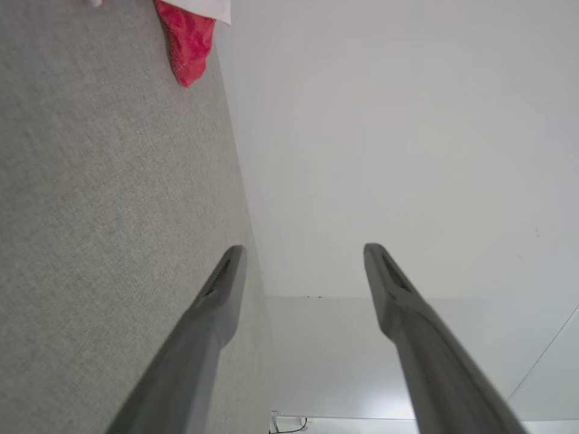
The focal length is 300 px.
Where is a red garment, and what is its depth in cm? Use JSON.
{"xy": [191, 28], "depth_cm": 22.4}
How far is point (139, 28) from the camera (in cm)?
19.5
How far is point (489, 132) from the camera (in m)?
0.56
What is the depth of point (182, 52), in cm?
22.6
